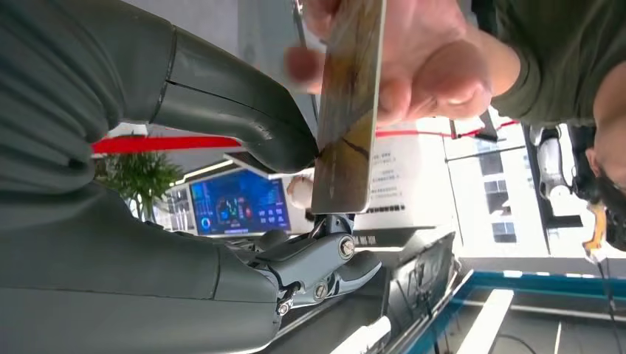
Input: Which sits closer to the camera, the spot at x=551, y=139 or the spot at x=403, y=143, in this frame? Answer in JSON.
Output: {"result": "spot at x=551, y=139"}
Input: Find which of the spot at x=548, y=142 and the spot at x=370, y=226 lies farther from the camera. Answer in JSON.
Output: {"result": "spot at x=370, y=226"}
